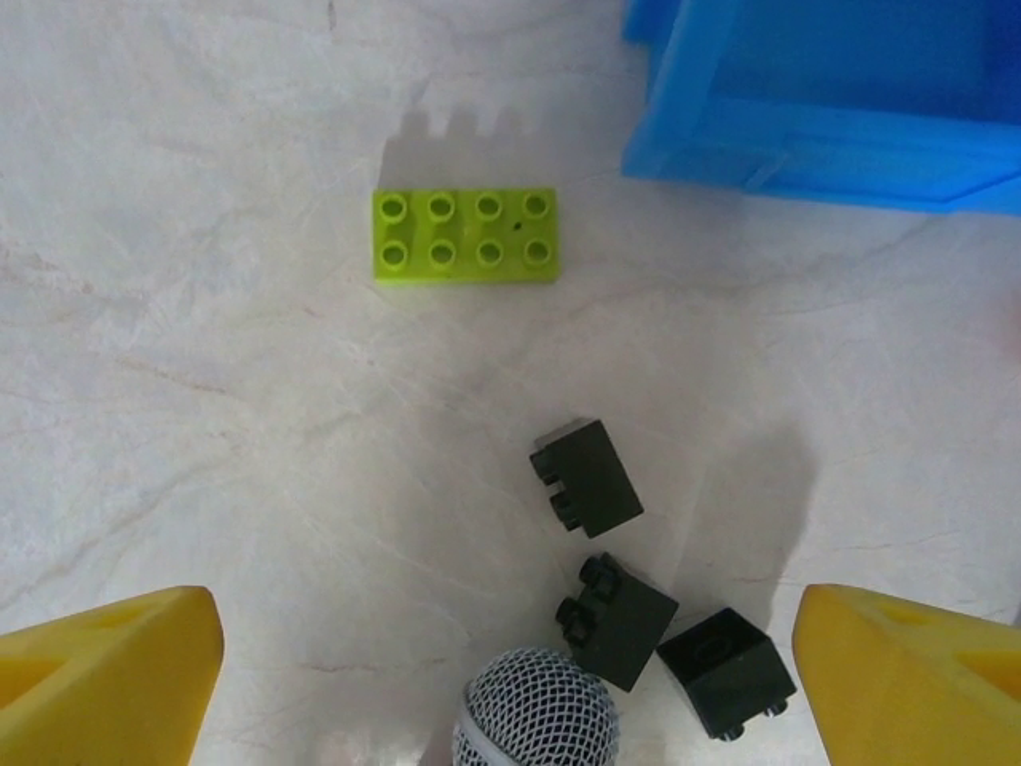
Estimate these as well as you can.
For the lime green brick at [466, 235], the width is three centimetres.
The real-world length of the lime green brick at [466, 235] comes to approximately six centimetres.
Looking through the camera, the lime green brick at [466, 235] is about twenty-one centimetres away.
